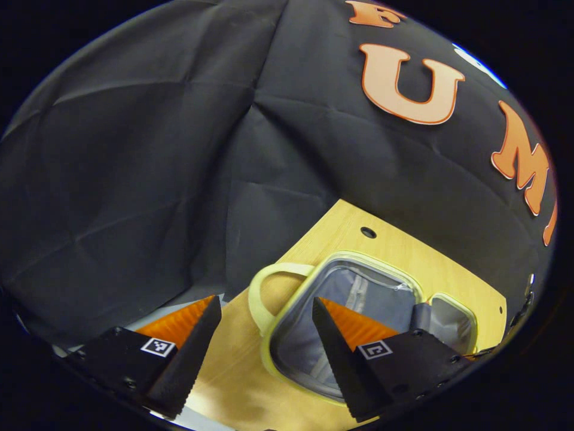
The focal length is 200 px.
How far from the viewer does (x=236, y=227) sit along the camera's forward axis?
2.485 ft

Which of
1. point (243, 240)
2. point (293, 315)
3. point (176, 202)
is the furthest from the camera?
point (243, 240)

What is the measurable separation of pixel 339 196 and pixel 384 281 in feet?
1.439

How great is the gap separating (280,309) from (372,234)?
1.376 feet

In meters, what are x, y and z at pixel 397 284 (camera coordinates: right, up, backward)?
(0.229, -0.154, -0.319)

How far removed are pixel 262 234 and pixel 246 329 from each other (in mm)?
565

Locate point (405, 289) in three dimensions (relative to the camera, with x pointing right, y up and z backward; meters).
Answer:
(0.244, -0.166, -0.308)

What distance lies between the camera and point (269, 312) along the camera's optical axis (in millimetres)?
245

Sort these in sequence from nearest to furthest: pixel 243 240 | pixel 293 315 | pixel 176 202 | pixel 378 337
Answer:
pixel 378 337 < pixel 293 315 < pixel 176 202 < pixel 243 240

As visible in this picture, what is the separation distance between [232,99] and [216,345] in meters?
0.684

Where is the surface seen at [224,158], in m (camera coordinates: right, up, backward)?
(-0.212, 0.223, -0.608)

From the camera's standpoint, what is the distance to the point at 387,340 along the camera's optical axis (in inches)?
2.52

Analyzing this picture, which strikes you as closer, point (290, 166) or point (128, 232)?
point (128, 232)

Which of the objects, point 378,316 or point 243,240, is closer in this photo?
point 378,316

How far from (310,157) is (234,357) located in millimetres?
654

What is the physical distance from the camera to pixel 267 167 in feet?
2.158

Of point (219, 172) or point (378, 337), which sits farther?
point (219, 172)

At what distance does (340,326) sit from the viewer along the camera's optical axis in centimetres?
9.3

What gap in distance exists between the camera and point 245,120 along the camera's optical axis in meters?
0.577

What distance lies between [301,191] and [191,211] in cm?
40.6

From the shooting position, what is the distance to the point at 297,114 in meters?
0.554

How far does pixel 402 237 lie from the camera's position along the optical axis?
1.927 feet

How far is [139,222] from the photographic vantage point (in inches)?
17.88
